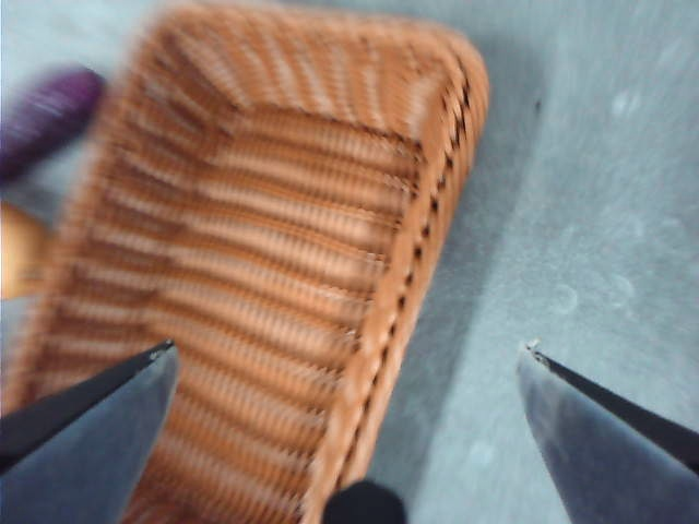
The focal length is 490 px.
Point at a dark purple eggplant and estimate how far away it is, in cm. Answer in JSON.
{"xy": [55, 111], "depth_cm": 31.3}
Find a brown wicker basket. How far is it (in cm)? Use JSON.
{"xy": [258, 218], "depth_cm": 28.7}
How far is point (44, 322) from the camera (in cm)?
24.9
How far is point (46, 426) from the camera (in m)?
0.083
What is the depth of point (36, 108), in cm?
31.5
